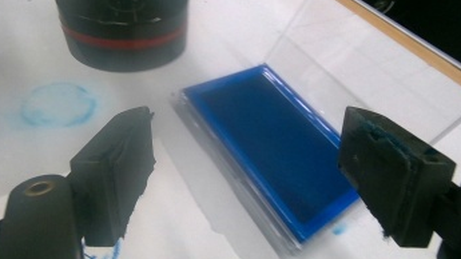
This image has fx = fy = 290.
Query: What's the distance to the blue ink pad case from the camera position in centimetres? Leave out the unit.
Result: 20.4
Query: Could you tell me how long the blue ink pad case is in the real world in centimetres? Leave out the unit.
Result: 13.0
